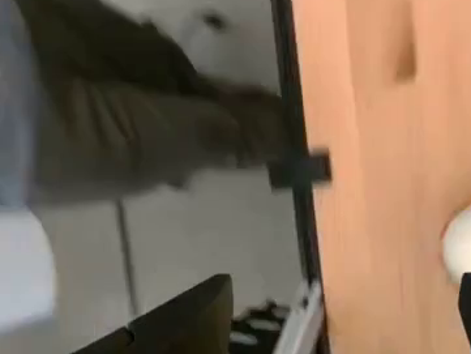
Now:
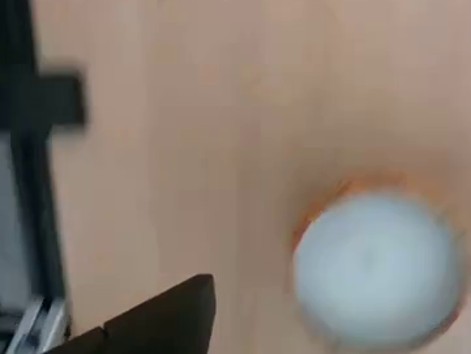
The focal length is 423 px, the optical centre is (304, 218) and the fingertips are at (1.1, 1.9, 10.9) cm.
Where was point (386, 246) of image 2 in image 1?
out of view
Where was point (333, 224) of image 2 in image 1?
[464, 223]
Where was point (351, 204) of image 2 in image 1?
out of view
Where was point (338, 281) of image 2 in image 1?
[469, 260]
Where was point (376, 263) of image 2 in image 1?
out of view
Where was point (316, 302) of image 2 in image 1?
[456, 273]
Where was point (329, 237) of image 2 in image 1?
[461, 232]
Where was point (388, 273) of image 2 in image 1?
out of view
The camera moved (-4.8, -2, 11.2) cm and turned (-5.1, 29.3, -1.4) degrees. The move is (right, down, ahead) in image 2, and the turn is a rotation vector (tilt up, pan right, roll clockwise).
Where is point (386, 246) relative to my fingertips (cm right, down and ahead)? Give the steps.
Match in image 1: out of view, so can't triangulate
Depth by eye ≈ 14.1 cm
Right of the camera = (x - centre x) · depth / focal length = (386 - 304) · 14.1 / 423 = 2.7 cm
Down from the camera = (y - centre y) · depth / focal length = (246 - 218) · 14.1 / 423 = 0.9 cm
Offset = (right, down, depth) - fingertips = (2.7, 0.9, 14.1) - (1.1, 1.9, 10.9) = (1.6, -1.0, 3.2) cm
Would closing now pinch that exact spot? no
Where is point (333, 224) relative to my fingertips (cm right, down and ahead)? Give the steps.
Match in image 1: (464, 223)
Lens distortion: small
Corrected for the turn = (464, 223) rotated by (5.1, -29.3, 1.4) degrees = (240, 186)
Parallax in x = 240 - 333 = -93 px
Pixels from centre = 240 - 304 = -64 px
Depth = (focal length · move right - pixels from centre · move ahead) / parallax = (423 · (-4.8) - (-64) · 11.2) / (-93) = (-2030.4 - (-716.8)) / (-93) = -1313.6 / (-93) = 14.1 cm
Right of the camera = (x - centre x) · depth / focal length = (333 - 304) · 14.1 / 423 = 1.0 cm
Down from the camera = (y - centre y) · depth / focal length = (224 - 218) · 14.1 / 423 = 0.2 cm
Offset = (right, down, depth) - fingertips = (1.0, 0.2, 14.1) - (1.1, 1.9, 10.9) = (-0.1, -1.7, 3.2) cm
Would closing now pinch that exact spot? no
